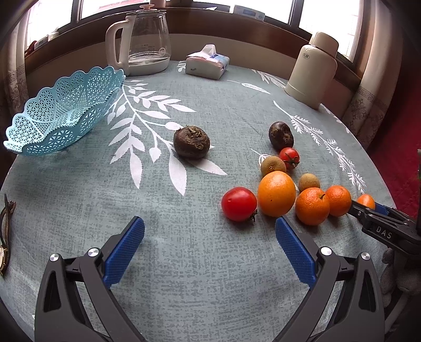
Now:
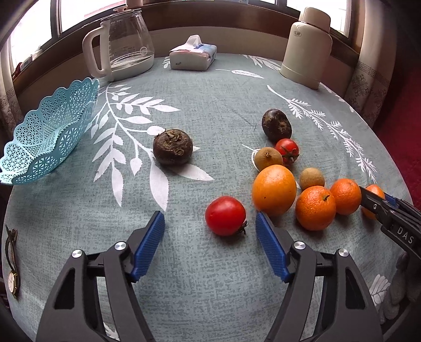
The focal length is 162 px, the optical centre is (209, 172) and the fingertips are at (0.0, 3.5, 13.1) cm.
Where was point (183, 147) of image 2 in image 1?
[203, 143]
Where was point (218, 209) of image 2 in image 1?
[233, 197]
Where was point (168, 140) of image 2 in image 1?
[190, 134]
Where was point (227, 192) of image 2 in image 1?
[238, 186]
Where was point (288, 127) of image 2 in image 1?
[291, 139]
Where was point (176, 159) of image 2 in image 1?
[195, 153]
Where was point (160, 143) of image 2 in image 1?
[182, 136]
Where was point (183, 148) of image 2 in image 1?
[202, 143]
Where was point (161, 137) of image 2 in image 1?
[183, 132]
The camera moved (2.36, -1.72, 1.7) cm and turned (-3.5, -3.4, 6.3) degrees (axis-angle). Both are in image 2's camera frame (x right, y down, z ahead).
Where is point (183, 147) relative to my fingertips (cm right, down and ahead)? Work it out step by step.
Same point in image 1: (203, 143)
Lens distortion: small
Without the rotation = (203, 143) rotated by (3.5, 3.4, -6.3) degrees = (209, 133)
Parallax in x = 209 - 183 = 26 px
Pixels from centre = 209 - 209 = 0 px
Depth = (focal length × move right - pixels from centre × move ahead) / parallax = (162 × 2.36 - 0 × 1.7) / 26 = (382.32 - 0) / 26 = 382.32 / 26 = 14.7 cm
Right of the camera = (x - centre x) × depth / focal length = (183 - 209) × 14.7 / 162 = -2.4 cm
Down from the camera = (y - centre y) × depth / focal length = (147 - 172) × 14.7 / 162 = -2.3 cm
Offset = (right, down, depth) - fingertips = (-2.4, -2.3, 14.7) - (0.0, 3.5, 13.1) = (-2.4, -5.8, 1.6) cm
Is that point where the fingertips would close? no
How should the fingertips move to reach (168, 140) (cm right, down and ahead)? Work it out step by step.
Same point in image 1: (190, 134)
Lens distortion: small
Without the rotation = (190, 134) rotated by (3.5, 3.4, -6.3) degrees = (195, 126)
Parallax in x = 195 - 168 = 27 px
Pixels from centre = 195 - 209 = -14 px
Depth = (focal length × move right - pixels from centre × move ahead) / parallax = (162 × 2.36 - (-14) × 1.7) / 27 = (382.32 - (-23.8)) / 27 = 406.12 / 27 = 15.0 cm
Right of the camera ≈ -3.9 cm
Down from the camera ≈ -3.1 cm
Offset = (right, down, depth) - fingertips = (-3.9, -3.1, 15.0) - (0.0, 3.5, 13.1) = (-3.9, -6.6, 1.9) cm
Is that point where the fingertips would close? no
